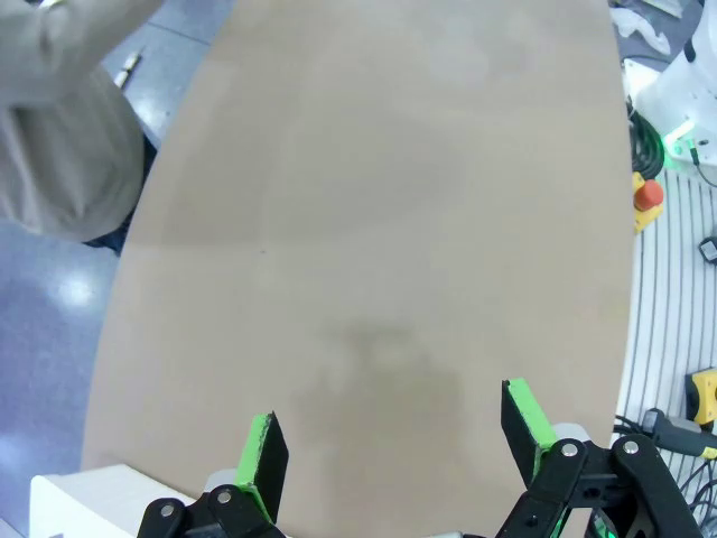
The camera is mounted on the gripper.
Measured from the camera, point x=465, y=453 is 38 cm away.
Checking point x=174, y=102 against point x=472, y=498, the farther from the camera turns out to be point x=174, y=102.
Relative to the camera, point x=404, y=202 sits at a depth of 43 cm.
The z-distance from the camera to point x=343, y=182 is 44 cm.
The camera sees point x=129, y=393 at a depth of 40 cm.
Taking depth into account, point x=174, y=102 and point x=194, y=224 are 142 cm apart.
